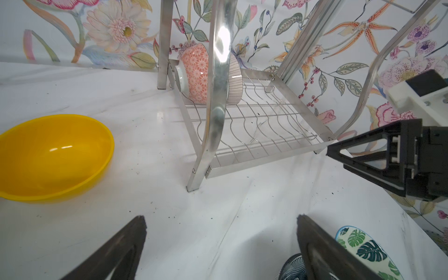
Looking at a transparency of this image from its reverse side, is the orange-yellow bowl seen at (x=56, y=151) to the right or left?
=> right
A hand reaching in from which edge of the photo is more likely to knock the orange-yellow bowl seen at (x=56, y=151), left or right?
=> left
